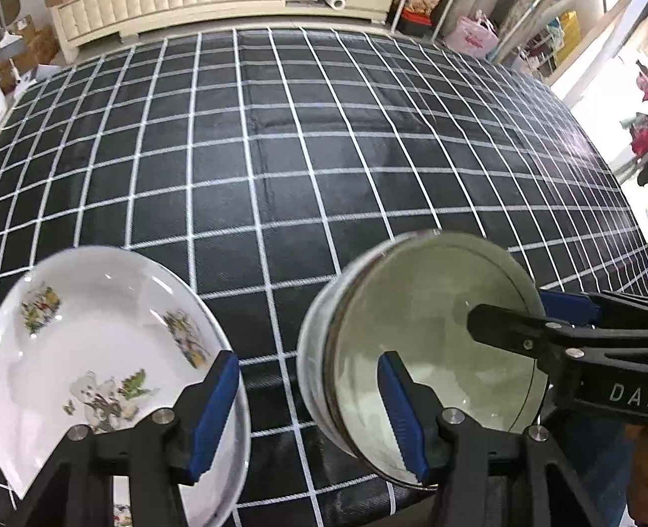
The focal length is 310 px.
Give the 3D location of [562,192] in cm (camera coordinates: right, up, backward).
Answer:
(34.5, 10.4, -33.5)

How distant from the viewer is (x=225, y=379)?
9.6 centimetres

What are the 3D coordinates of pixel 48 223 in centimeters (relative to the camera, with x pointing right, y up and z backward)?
(-23.5, 3.8, -18.1)

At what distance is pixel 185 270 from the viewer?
0.194 meters

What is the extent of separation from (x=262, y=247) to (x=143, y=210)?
0.329 ft

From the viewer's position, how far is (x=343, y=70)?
0.326 meters

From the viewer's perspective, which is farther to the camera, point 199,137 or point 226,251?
point 199,137

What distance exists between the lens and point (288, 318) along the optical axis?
19.5 centimetres

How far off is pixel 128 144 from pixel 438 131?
1.057ft

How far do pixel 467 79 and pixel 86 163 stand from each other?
1.752ft

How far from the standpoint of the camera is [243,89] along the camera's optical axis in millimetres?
278

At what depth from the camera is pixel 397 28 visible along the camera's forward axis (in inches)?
52.18

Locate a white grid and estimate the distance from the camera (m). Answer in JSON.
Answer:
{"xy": [301, 150], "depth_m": 0.255}

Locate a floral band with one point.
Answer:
(186, 338)

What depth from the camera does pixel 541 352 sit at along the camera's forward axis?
0.327ft

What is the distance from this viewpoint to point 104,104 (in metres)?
0.242

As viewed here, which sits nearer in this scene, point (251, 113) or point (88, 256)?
point (88, 256)

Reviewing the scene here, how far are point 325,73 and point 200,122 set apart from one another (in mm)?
163

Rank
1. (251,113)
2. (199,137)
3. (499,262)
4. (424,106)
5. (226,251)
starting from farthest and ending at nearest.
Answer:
(424,106) > (251,113) > (199,137) > (226,251) > (499,262)
